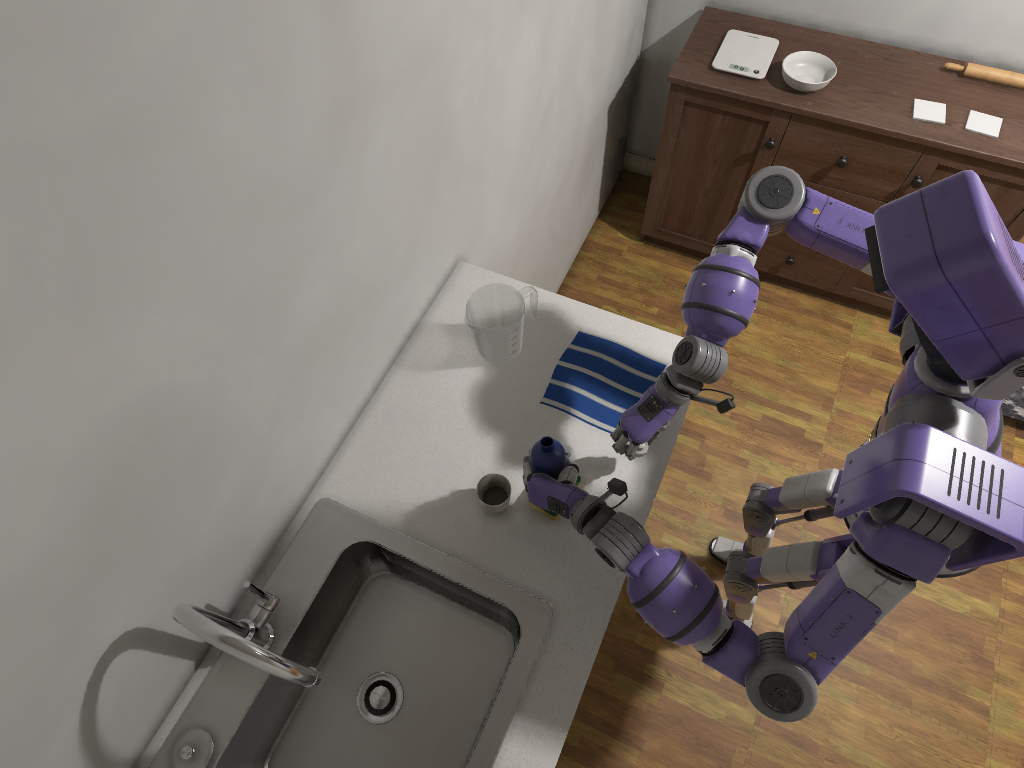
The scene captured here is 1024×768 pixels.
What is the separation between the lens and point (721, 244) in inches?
41.02

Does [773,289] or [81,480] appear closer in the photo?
[81,480]

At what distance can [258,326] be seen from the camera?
0.916 metres

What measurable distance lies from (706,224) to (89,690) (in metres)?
2.340

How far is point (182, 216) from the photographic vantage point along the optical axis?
0.721 metres

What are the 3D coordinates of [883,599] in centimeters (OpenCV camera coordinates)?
(48.1, 27.9, 81.3)

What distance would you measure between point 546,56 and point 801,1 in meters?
1.092

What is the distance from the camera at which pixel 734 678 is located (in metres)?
0.897

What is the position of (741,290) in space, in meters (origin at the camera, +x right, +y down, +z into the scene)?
(0.365, -0.149, 0.996)

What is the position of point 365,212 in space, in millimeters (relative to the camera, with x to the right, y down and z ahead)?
(-249, -292, 1068)

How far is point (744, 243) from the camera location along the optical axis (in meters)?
1.025

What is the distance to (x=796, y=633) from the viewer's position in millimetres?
861

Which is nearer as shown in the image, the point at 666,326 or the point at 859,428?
the point at 859,428

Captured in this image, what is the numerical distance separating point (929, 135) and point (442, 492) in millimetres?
1755

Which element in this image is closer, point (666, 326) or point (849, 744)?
point (849, 744)

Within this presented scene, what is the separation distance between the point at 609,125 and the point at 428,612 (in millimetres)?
1924

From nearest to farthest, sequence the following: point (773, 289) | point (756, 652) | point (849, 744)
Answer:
point (756, 652), point (849, 744), point (773, 289)

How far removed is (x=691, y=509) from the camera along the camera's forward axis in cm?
212.7

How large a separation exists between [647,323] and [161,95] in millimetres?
2071

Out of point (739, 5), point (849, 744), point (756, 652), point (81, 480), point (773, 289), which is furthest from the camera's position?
point (773, 289)

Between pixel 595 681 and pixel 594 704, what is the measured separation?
0.062m

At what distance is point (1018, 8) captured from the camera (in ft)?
6.030

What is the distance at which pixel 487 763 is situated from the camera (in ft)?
3.291
